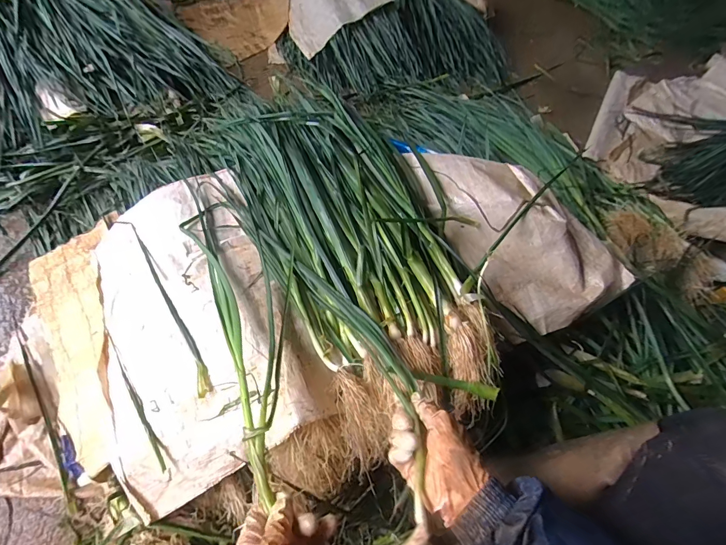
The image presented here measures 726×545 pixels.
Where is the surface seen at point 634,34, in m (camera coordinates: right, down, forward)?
(1.514, -1.323, 2.106)

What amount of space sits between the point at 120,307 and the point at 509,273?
2.146 feet

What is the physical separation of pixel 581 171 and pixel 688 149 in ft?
2.70

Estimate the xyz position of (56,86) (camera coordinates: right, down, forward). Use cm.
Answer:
(-86.9, -52.8, 107.2)

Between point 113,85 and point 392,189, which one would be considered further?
point 113,85

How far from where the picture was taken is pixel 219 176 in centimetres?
75.8

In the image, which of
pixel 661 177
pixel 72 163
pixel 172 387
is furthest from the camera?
pixel 661 177

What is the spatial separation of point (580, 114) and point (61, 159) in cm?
170.0

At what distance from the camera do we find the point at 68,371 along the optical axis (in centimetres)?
67.1

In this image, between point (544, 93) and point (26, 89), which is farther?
point (544, 93)

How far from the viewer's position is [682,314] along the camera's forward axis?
773 millimetres

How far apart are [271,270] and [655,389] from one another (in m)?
0.69

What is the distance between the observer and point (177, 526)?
21.78 inches

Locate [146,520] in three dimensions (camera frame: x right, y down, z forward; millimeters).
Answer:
(-305, 350, 533)

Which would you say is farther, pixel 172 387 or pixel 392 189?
pixel 392 189

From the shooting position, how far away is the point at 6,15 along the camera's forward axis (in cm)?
116.4

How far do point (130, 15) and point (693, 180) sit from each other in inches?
78.37

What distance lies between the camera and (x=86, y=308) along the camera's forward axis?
2.379ft

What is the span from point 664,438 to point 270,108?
2.793 feet

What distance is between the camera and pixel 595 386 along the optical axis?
623 millimetres

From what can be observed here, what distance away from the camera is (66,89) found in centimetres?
107.3

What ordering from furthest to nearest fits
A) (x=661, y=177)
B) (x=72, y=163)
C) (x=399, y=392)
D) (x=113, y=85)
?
(x=661, y=177), (x=113, y=85), (x=72, y=163), (x=399, y=392)

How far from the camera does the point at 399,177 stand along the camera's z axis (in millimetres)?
652
